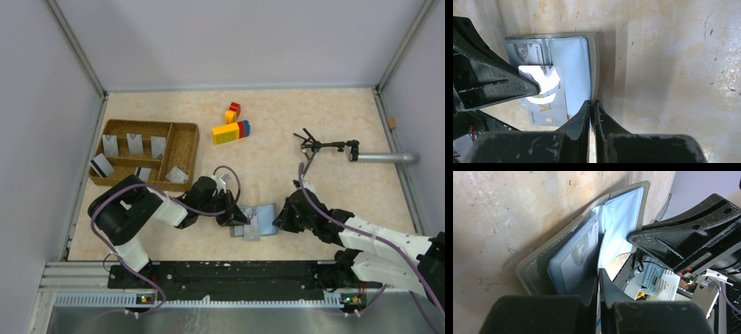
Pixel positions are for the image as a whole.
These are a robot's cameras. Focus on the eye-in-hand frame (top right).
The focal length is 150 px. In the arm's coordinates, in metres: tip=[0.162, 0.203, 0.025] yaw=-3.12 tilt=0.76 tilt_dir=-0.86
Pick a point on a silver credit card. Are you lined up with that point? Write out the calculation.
Silver credit card: at (546, 105)
Going straight down, the gripper lands at: (599, 98)
Error right in the image ~ -0.070 m
Error up in the image ~ -0.021 m
Image right, in the arm's axes = (cos(yaw), sin(yaw)) = (cos(-3.12), sin(-3.12)) = (-1.000, -0.022)
Image up, in the arm's axes = (-sin(yaw), cos(yaw)) = (0.022, -1.000)
Move = error right * image right + error up * image up = -0.070 * (-1.000, -0.022) + (-0.021) * (0.022, -1.000) = (0.070, 0.023) m
New position = tip + move = (0.162, 0.203) + (0.070, 0.023) = (0.232, 0.226) m
Length of the move = sqrt(0.070**2 + 0.023**2) = 0.074 m
Lined up (within 0.02 m)? 0.074 >= 0.02, so no
